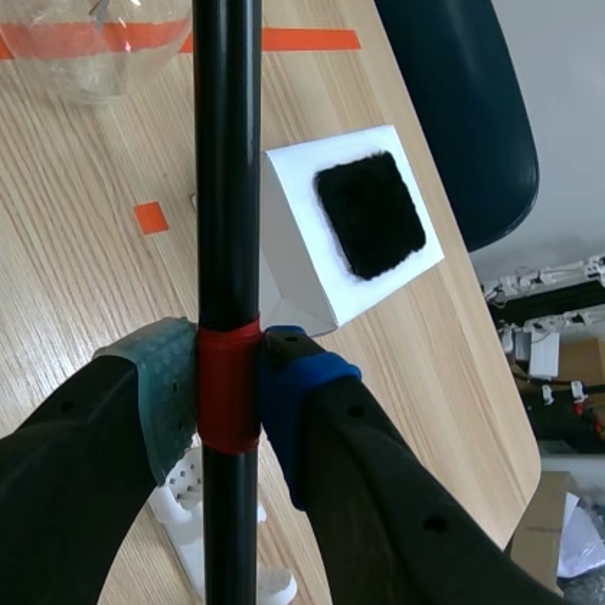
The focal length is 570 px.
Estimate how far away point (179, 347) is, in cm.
11.5
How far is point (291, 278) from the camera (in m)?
0.353
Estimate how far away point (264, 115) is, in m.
0.446
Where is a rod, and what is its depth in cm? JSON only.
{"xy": [225, 12], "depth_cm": 10.3}
